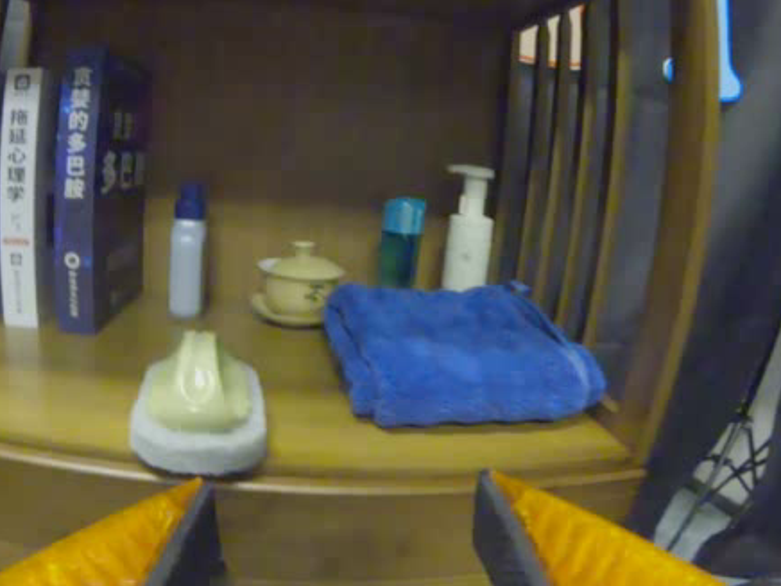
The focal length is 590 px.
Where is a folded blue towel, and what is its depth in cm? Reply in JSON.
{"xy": [455, 353], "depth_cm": 35.3}
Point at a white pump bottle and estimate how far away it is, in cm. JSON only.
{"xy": [470, 228], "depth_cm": 54.1}
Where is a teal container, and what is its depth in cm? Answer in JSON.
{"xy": [402, 239], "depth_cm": 53.3}
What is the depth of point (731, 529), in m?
0.949
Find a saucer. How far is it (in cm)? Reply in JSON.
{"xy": [292, 319], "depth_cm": 52.0}
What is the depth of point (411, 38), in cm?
59.1
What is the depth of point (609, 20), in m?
0.368
